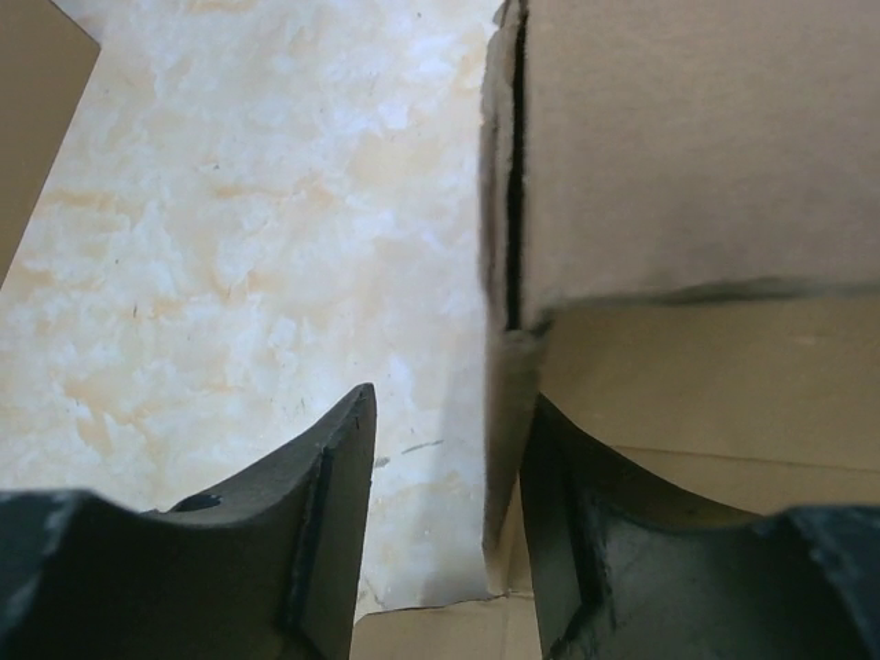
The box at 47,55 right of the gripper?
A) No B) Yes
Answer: A
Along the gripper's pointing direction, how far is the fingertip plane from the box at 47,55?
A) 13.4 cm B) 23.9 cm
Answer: B
